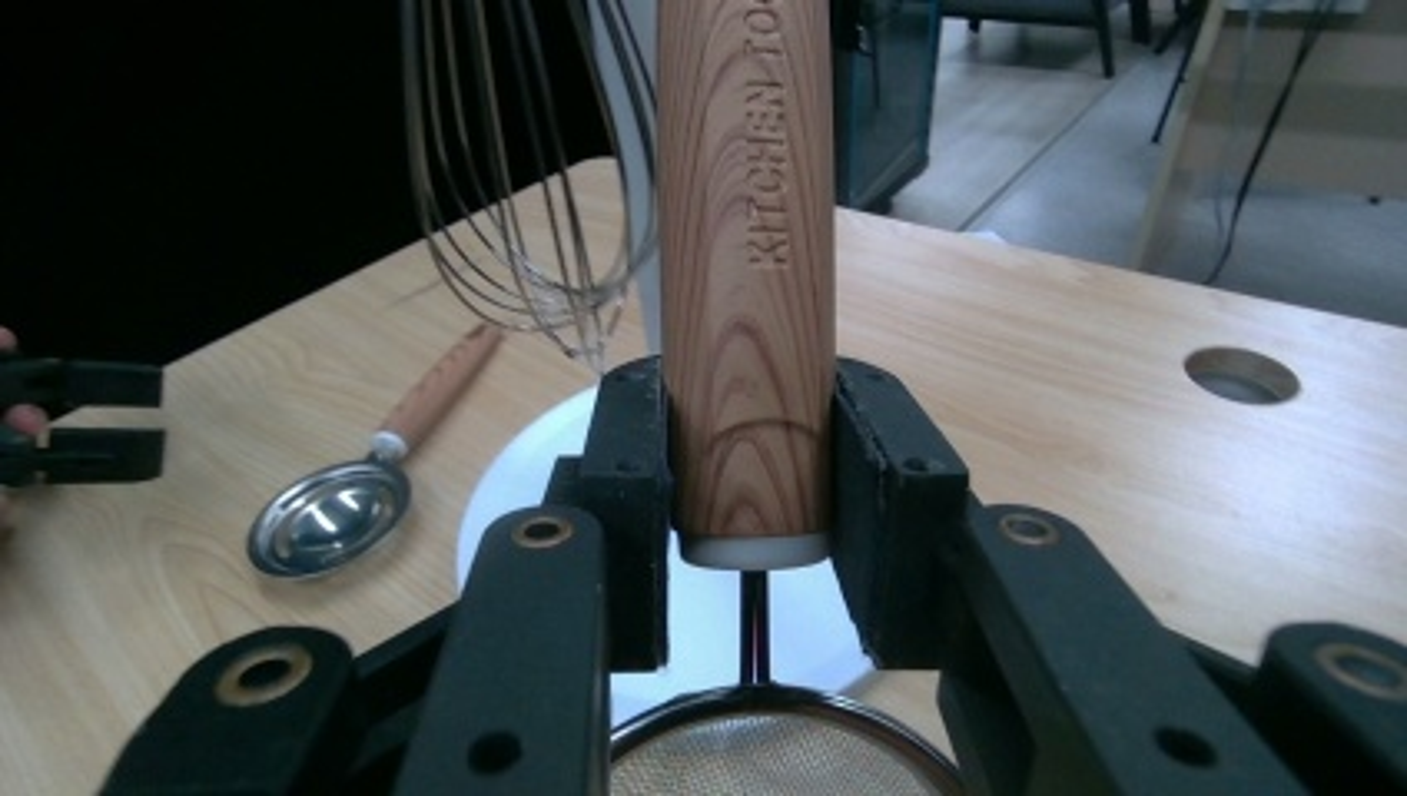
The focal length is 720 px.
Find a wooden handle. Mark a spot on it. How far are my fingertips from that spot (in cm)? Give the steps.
Where the fingertips would meet: at (758, 439), depth ≈ 11.2 cm
Wooden handle: at (744, 48), depth ≈ 9.2 cm
Forward = object depth - fingertip depth = 9.2 - 11.2 = -2.0 cm
Right of the fingertips ≈ -0.3 cm
Down from the fingertips ≈ -5.1 cm
Straight-line distance = sqrt(forward^2 + right^2 + down^2) = sqrt((-2.0)^2 + (-0.3)^2 + (-5.1)^2) = 5.5 cm
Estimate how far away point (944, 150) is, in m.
2.358
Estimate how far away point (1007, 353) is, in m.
0.397
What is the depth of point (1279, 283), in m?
1.583
